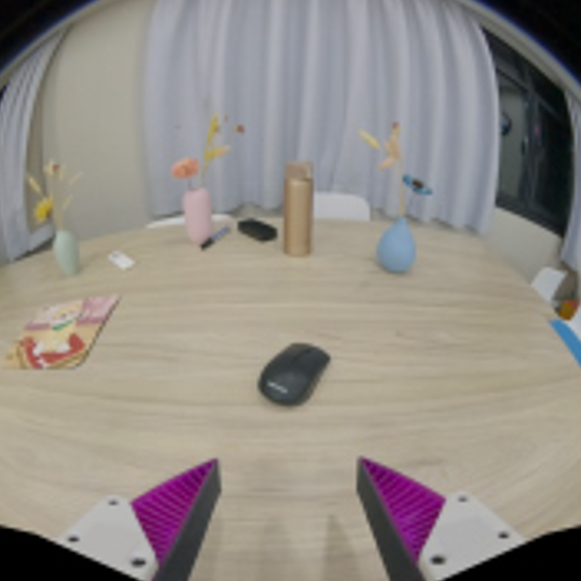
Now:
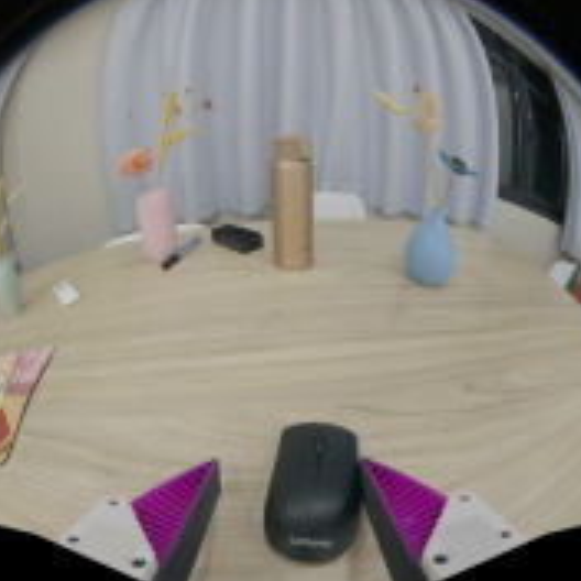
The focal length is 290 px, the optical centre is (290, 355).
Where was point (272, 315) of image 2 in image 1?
[277, 283]
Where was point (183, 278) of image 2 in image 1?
[216, 256]
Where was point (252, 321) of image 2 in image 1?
[264, 286]
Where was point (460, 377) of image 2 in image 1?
[394, 329]
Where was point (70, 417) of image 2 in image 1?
[140, 333]
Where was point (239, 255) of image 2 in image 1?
[258, 243]
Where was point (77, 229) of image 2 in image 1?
[115, 209]
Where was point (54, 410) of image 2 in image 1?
[126, 330]
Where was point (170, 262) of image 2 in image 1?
[206, 244]
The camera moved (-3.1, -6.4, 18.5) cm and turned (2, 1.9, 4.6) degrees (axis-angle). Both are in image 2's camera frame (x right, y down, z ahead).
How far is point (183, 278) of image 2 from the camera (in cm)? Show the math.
Match in image 1: (216, 256)
Lens distortion: too large to triangulate
Depth ≈ 44.3 cm
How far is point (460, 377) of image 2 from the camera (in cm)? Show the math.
Match in image 1: (394, 329)
Lens distortion: too large to triangulate
Depth ≈ 27.2 cm
